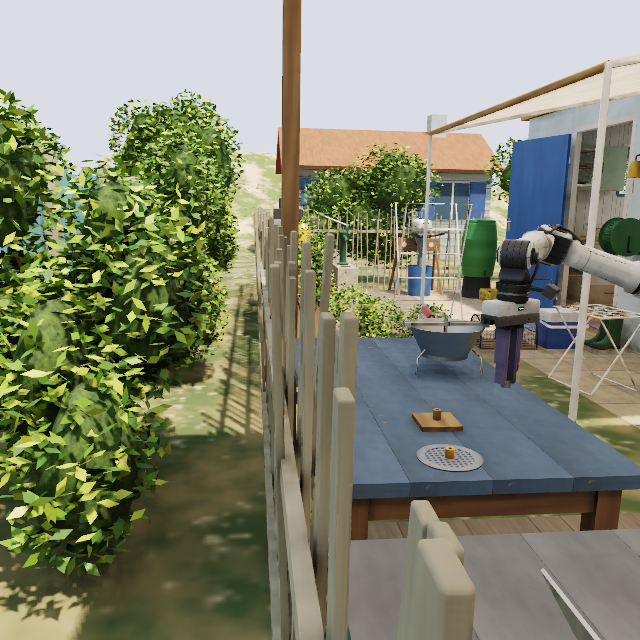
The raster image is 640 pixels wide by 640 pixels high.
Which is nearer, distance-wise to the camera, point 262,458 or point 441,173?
point 262,458

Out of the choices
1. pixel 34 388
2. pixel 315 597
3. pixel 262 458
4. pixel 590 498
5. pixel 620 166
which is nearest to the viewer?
pixel 315 597

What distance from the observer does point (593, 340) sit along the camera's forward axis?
572.4 centimetres

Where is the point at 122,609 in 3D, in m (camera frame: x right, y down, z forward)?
(-0.626, 0.918, 1.929)

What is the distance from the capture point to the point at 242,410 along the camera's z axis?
3.789 m

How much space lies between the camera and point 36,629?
1832mm

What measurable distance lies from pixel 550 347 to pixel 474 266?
3027 mm

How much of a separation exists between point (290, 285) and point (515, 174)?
6915 millimetres

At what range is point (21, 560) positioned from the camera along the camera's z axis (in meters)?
2.179

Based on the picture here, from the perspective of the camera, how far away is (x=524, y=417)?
1394 millimetres

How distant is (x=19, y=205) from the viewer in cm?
237.0

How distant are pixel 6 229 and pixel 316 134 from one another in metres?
13.292

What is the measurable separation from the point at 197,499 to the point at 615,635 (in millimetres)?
2118

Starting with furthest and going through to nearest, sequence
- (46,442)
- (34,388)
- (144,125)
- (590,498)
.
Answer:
(144,125), (34,388), (46,442), (590,498)

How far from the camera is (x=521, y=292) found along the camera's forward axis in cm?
122.2

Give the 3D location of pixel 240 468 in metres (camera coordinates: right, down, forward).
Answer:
(-0.388, 0.724, 2.965)

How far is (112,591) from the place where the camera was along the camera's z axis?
201.7 centimetres

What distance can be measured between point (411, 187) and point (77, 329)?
7978 millimetres

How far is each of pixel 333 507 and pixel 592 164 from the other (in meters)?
7.181

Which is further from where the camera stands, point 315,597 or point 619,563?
point 619,563

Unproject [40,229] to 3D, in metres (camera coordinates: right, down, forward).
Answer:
(-1.957, -0.634, 4.258)

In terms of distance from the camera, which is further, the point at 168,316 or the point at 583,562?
the point at 168,316

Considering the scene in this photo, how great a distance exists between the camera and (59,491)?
1.757 metres
